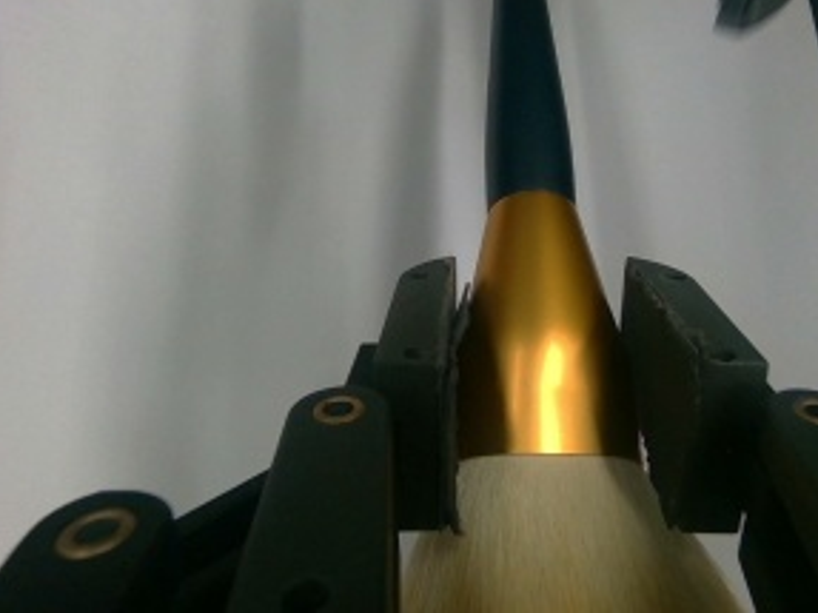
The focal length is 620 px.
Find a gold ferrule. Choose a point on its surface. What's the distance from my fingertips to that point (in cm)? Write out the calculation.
Where the fingertips would meet: at (540, 312), depth ≈ 11.4 cm
Gold ferrule: at (542, 389), depth ≈ 7.4 cm
Ahead = object depth - fingertip depth = 7.4 - 11.4 = -4.0 cm
Right of the fingertips ≈ -0.3 cm
Down from the fingertips ≈ 0.7 cm
Total distance = sqrt(ahead^2 + right^2 + down^2) = sqrt((-4.0)^2 + (-0.3)^2 + 0.7^2) = 4.1 cm
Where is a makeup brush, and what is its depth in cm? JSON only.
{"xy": [565, 545], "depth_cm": 6.3}
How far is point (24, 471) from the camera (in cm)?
19.5
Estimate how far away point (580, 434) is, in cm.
7.2
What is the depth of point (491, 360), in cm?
7.8
